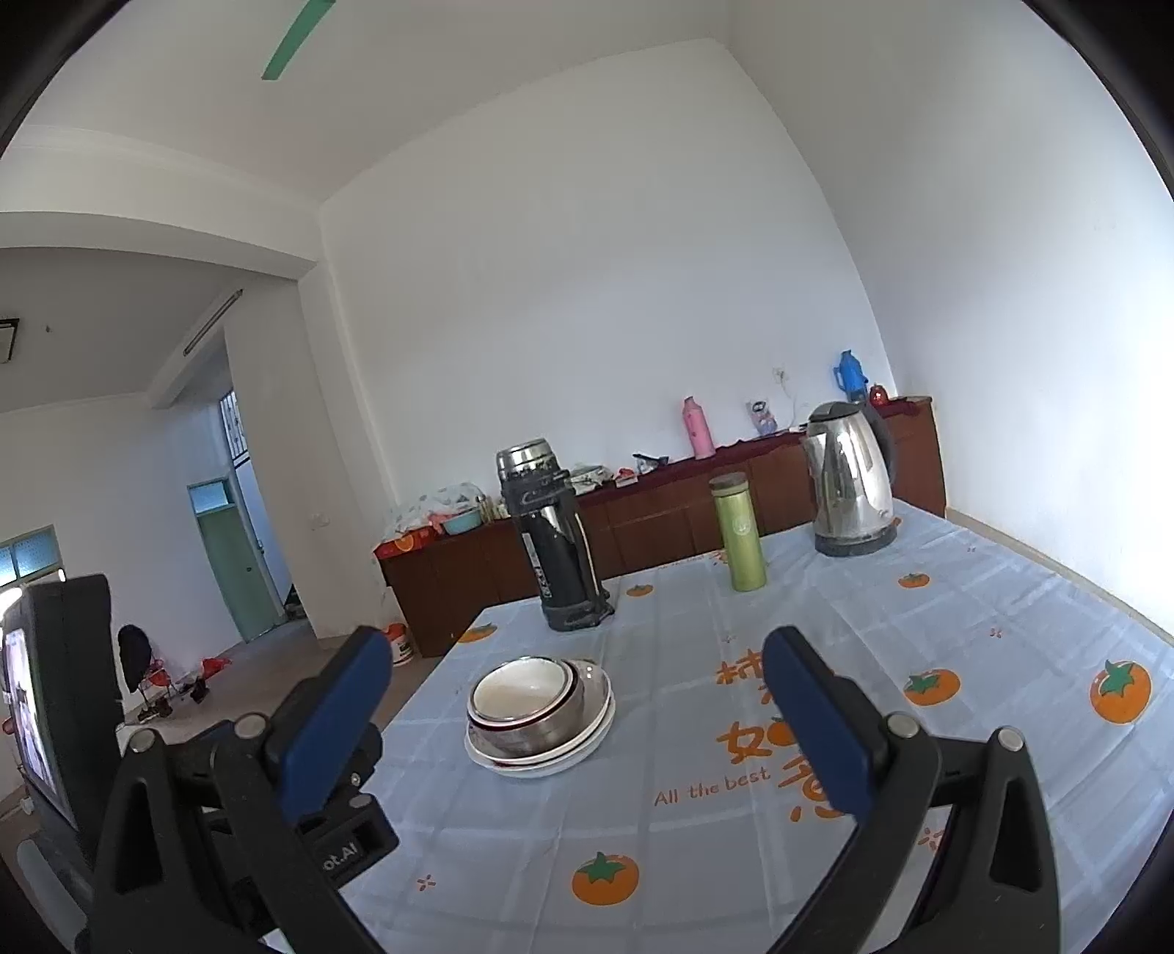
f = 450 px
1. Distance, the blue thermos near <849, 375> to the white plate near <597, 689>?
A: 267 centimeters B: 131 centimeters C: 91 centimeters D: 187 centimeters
A
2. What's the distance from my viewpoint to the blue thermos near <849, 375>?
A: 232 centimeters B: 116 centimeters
A
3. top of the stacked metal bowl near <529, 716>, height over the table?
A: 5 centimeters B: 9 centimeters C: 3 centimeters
B
